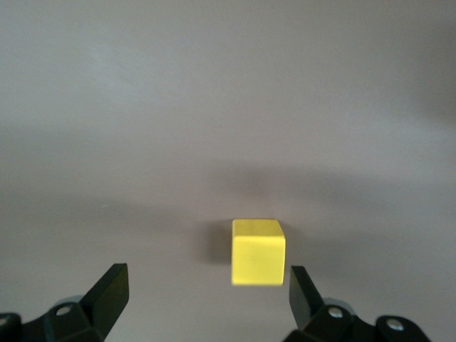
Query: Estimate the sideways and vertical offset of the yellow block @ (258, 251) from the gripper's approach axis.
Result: Right by 3.8 centimeters / down by 2.5 centimeters.
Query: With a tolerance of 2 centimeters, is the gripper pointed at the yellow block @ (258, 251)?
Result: no
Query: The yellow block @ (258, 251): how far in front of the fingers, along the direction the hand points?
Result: About 9.0 centimeters.
